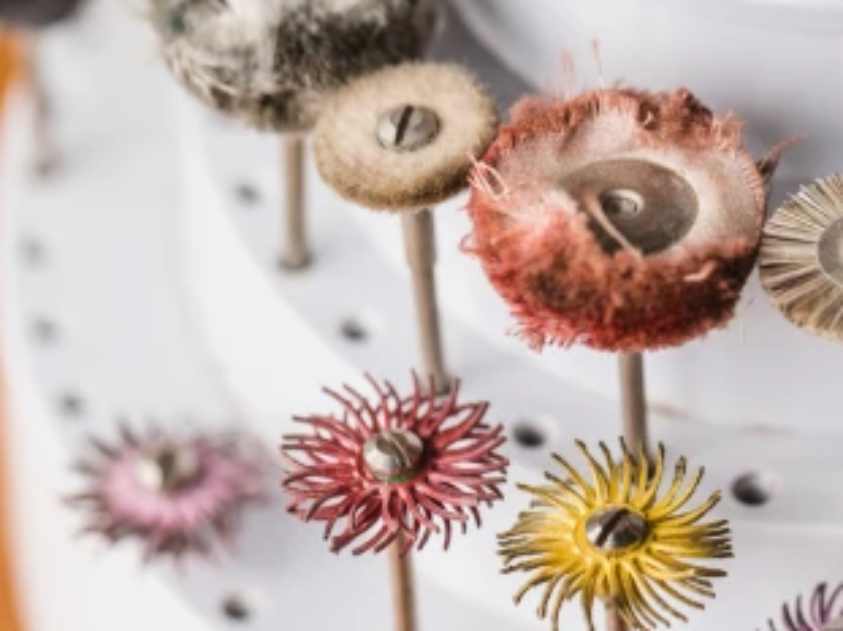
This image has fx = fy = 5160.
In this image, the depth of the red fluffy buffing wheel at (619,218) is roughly 42 cm.
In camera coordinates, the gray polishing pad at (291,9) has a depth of 44 cm.
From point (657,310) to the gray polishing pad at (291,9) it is 5 cm.
